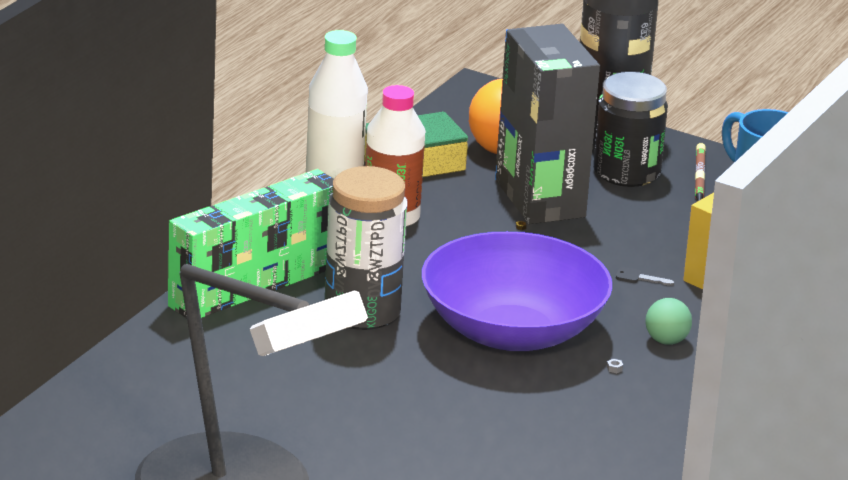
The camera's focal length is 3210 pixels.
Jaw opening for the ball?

~0.04 metres.

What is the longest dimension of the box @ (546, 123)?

~0.19 metres.

